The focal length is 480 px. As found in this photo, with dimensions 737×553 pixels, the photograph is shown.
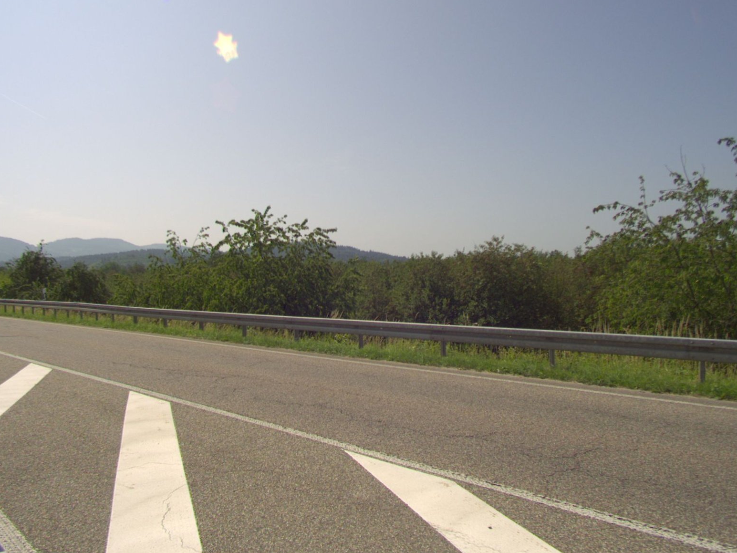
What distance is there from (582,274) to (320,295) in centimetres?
1371

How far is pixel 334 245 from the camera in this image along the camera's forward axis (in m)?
23.1

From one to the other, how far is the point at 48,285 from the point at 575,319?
1624 inches

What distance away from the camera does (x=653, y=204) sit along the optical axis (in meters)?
14.6

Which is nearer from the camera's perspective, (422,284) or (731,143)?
(731,143)

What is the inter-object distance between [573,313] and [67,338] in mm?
24085

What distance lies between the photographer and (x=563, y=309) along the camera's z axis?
25.5 meters

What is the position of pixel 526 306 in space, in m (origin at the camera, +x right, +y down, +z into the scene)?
(8.69, 1.62, 27.06)

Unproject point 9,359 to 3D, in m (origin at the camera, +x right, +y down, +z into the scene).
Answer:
(-7.42, 1.67, 9.33)

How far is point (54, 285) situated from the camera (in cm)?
4760

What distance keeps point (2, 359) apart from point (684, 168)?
53.2 feet

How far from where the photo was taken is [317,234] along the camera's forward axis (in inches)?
860

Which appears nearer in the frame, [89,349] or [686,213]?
[89,349]

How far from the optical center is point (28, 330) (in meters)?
15.8

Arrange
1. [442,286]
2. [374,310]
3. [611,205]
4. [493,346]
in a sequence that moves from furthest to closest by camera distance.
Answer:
[374,310], [442,286], [611,205], [493,346]

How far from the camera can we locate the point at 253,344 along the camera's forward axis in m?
11.7

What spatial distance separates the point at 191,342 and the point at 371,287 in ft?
68.5

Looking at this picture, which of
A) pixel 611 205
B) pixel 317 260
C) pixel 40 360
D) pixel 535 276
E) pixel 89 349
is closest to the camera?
pixel 40 360

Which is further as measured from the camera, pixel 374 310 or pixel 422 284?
pixel 374 310

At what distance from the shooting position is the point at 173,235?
2692 centimetres

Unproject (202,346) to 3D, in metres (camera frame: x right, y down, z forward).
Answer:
(-4.13, 1.69, 11.57)

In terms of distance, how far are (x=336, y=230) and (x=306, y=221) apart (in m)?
1.73

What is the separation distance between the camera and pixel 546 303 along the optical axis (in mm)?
26237
